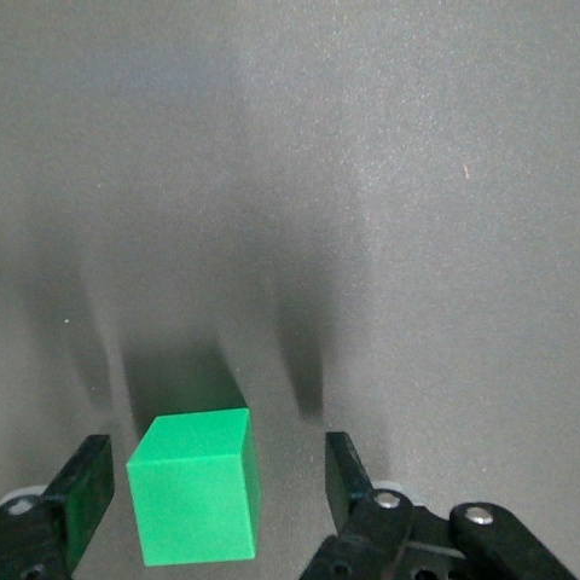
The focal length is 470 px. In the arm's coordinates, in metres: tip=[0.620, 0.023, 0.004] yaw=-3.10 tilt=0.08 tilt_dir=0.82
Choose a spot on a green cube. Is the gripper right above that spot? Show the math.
Green cube: pixel (192, 471)
Where the gripper would land: (219, 472)
Offset right in the image ≈ -0.004 m
Offset up in the image ≈ 0.013 m
Image right, in the arm's axes = (cos(yaw), sin(yaw)) = (cos(-3.10), sin(-3.10)) = (-0.999, -0.042)
Image up, in the arm's axes = (-sin(yaw), cos(yaw)) = (0.042, -0.999)
Move = offset right · image right + offset up · image up = -0.004 · (-0.999, -0.042) + 0.013 · (0.042, -0.999) = (0.005, -0.013) m
New position = tip + move = (0.620, 0.023) + (0.005, -0.013) = (0.625, 0.010) m
Distance to move = √(0.005² + (-0.013)²) = 0.014 m
Lined up (within 0.02 m)? 0.014 < 0.02, so yes
